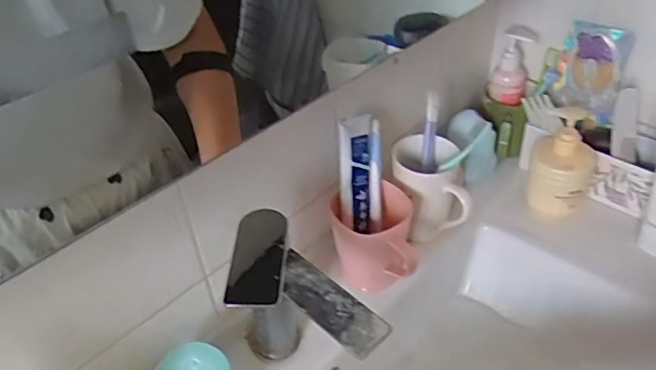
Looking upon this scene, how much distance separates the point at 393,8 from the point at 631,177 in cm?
46.9

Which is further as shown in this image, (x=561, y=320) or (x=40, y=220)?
(x=40, y=220)

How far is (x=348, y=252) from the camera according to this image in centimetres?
60.8

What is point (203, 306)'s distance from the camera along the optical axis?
56.9cm

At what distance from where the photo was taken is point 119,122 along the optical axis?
71.3 centimetres

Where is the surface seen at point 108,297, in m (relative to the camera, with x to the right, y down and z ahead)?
(-0.201, 0.103, 0.502)

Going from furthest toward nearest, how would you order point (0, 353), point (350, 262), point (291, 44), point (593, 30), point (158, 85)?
point (291, 44) → point (158, 85) → point (593, 30) → point (350, 262) → point (0, 353)

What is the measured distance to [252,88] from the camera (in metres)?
1.08

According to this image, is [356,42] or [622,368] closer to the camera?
[622,368]

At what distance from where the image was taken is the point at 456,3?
34.77 inches

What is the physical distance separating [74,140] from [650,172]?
0.71m

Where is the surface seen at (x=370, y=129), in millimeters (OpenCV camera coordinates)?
(48, -62, 618)

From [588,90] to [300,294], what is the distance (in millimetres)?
509

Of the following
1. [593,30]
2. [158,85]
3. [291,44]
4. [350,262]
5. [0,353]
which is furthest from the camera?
[291,44]

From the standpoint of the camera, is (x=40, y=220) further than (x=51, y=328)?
Yes

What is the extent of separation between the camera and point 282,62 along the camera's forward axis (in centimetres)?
107.2

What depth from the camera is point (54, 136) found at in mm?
687

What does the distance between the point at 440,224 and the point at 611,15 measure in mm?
367

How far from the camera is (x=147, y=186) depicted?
32.74 inches

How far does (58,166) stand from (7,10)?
21.9cm

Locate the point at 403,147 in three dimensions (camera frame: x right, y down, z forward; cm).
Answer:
(9.3, -4.6, 67.6)

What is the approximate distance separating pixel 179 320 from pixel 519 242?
42.1 centimetres

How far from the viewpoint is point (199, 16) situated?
721 millimetres
